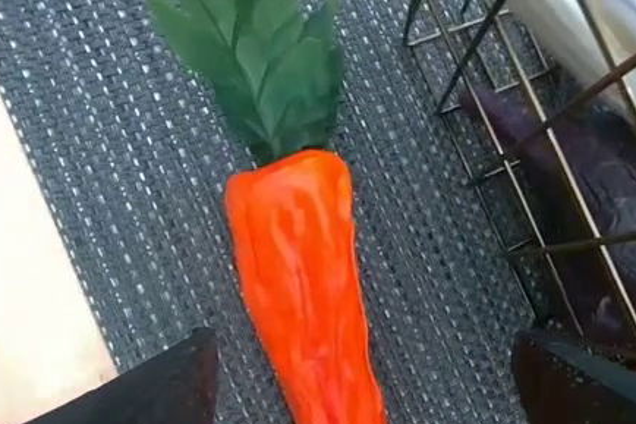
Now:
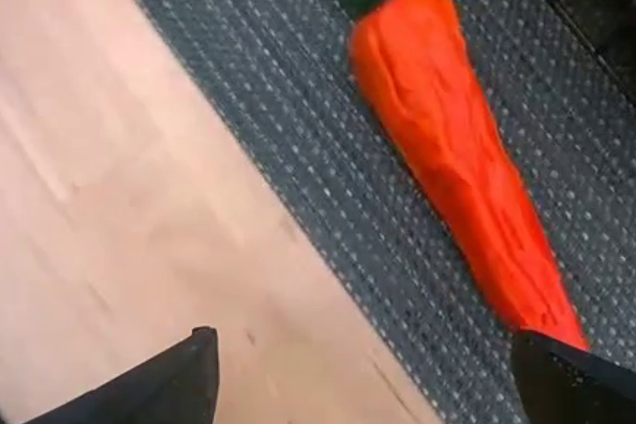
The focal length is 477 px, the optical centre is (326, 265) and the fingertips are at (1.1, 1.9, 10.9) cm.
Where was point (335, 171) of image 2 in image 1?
[182, 326]
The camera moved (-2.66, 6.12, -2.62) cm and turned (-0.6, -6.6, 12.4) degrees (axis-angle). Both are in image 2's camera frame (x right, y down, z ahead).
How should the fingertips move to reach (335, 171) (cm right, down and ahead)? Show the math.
In image 1: (182, 326)
Lens distortion: small
With the camera's turn undone = (182, 326) rotated by (0.6, 6.6, -12.4) degrees = (255, 342)
Disparity in y = 342 - 171 = 171 px
Pixels from centre = 342 - 265 = 77 px
Depth = (focal length * move down - pixels from centre * move ahead) / disparity = (477 * 6.12 - 77 * (-2.62)) / 171 = (2919.24 - (-201.74)) / 171 = 3120.98 / 171 = 18.3 cm
Right of the camera = (x - centre x) * depth / focal length = (335 - 326) * 18.3 / 477 = 0.3 cm
Down from the camera = (y - centre y) * depth / focal length = (171 - 265) * 18.3 / 477 = -3.6 cm
From the fingertips = (right, down, depth) - fingertips = (0.3, -3.6, 18.3) - (1.1, 1.9, 10.9) = (-0.8, -5.5, 7.4) cm
If I closed now, would that point be between the fingertips? no
